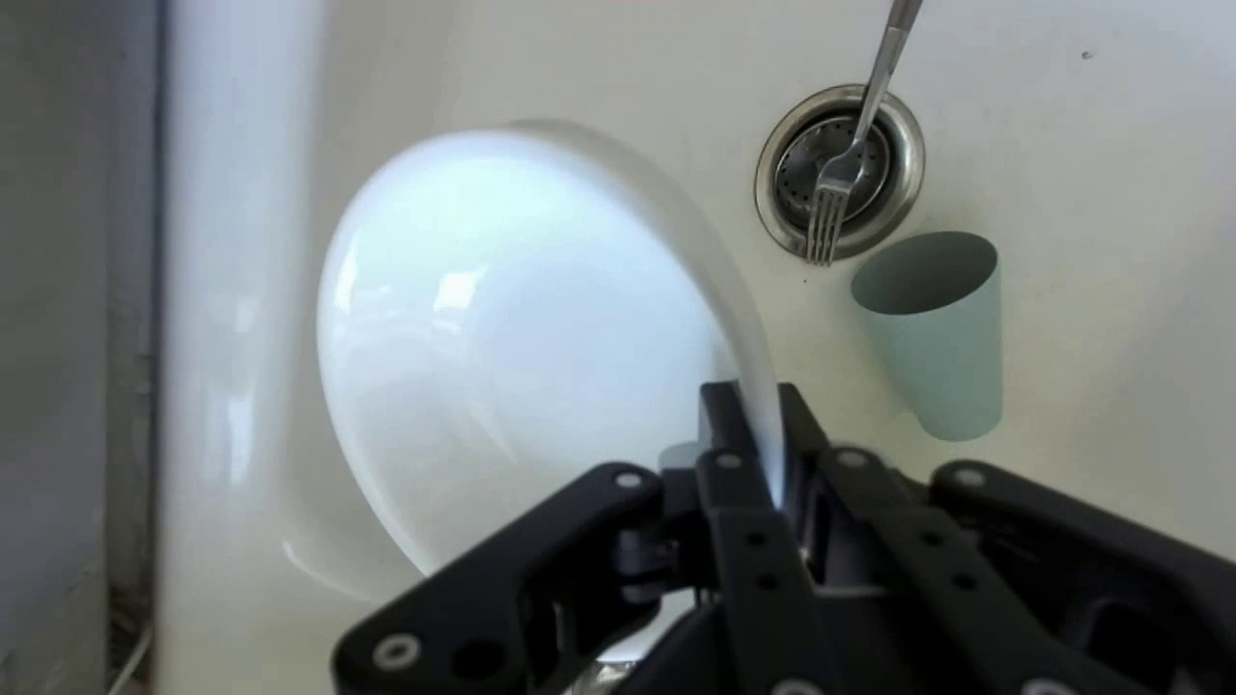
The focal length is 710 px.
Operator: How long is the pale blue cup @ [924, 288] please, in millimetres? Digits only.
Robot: 135
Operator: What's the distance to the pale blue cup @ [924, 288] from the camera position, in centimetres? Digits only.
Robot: 43.8
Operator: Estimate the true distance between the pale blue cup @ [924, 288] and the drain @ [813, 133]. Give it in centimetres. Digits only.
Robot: 11.7
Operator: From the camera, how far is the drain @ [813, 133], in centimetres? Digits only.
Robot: 43.4
